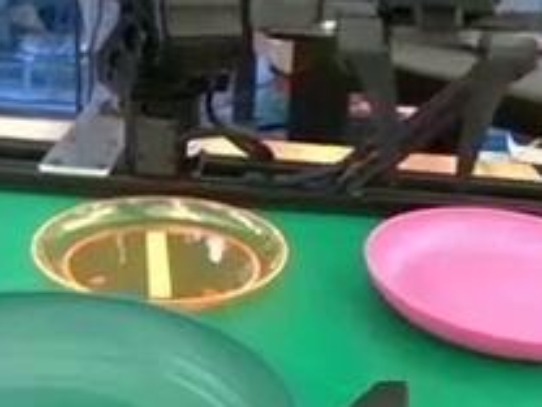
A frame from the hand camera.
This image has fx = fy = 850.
Operator: Need to know if the surface at (277, 267) is further from the camera than the surface at (196, 382). Write 1 for yes and 0 for no.
Robot: 1
Operator: Need to know if the surface at (475, 223) is further from the camera than the surface at (319, 87). Write 1 for yes and 0 for no.
Robot: 0
Operator: Need to know if the surface at (334, 181) is further from the camera than the surface at (347, 118). Write 1 for yes and 0 for no.
Robot: 0
Operator: Depth of the surface at (287, 207) from the viewer?
Robot: From where the picture was taken, the surface at (287, 207) is about 659 millimetres away.
Operator: What is the Euclidean distance between the surface at (334, 181) and the surface at (287, 207)?
Robot: In the real scene, the surface at (334, 181) and the surface at (287, 207) are separated by 46 millimetres, point to point.
Operator: How far are the surface at (347, 118) and the surface at (277, 267) from each other?
Robot: The distance of the surface at (347, 118) from the surface at (277, 267) is about 487 millimetres.
